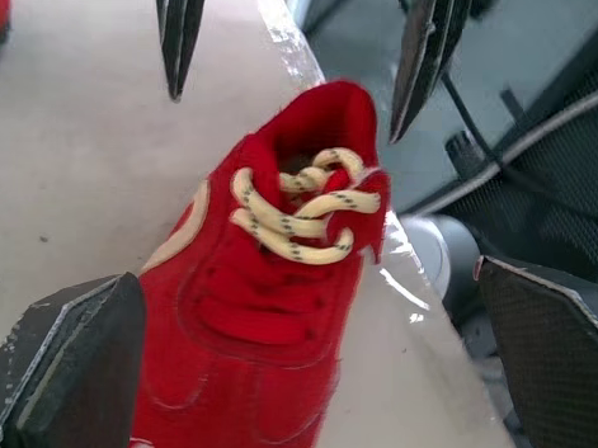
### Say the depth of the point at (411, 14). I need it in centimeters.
~16.4 cm.

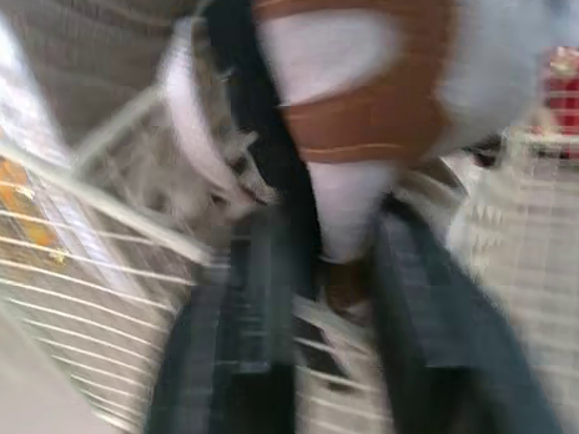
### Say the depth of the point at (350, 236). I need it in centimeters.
~8.9 cm.

